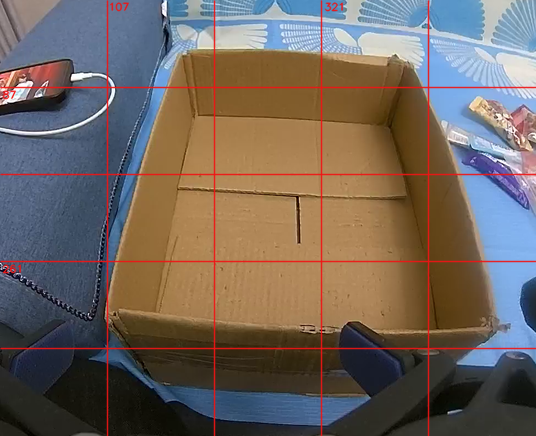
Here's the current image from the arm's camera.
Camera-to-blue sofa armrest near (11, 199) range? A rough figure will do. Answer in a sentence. The camera is 290mm from the blue sofa armrest near (11, 199).
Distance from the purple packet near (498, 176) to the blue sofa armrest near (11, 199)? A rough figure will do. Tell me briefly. Roughly 564mm.
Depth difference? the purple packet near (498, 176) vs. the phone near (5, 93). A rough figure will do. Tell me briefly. 150mm more distance.
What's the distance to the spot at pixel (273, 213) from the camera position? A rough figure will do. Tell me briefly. 431mm, roughly.
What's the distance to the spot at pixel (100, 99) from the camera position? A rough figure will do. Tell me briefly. About 386mm from the camera.
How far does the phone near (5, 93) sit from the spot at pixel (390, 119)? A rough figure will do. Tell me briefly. Somewhere around 453mm.
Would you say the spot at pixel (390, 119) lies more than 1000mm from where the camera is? no
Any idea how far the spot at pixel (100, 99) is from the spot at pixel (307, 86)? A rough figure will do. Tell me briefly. Roughly 245mm.
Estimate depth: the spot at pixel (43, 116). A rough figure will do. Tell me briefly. About 344mm.
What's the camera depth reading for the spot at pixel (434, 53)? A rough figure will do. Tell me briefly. Looks like 677mm.
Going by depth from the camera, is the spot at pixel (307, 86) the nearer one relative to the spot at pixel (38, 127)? no
